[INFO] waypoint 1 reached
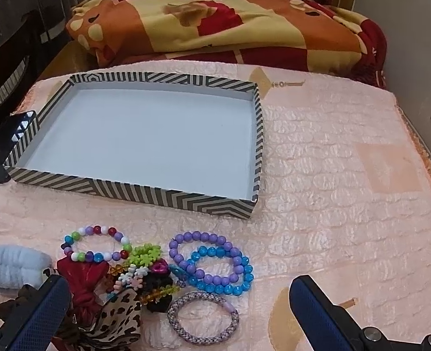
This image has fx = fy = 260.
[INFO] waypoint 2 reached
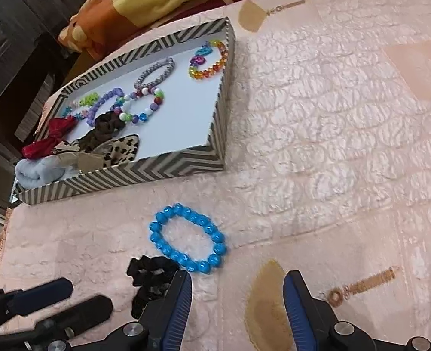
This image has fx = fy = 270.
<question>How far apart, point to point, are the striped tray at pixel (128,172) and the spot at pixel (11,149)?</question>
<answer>Best guess: 0.485 m.</answer>
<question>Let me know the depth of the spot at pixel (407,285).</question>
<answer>About 0.126 m from the camera.</answer>
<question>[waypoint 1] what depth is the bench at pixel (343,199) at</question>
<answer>Its depth is about 0.317 m.</answer>
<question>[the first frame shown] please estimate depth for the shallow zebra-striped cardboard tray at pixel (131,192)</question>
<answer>0.268 m, roughly.</answer>
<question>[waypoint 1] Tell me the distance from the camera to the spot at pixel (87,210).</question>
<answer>The depth is 0.275 m.</answer>
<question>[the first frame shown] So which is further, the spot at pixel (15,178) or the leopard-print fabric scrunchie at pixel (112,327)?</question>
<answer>The spot at pixel (15,178) is the more distant one.</answer>
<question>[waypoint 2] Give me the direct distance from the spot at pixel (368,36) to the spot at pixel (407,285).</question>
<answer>Around 0.284 m.</answer>
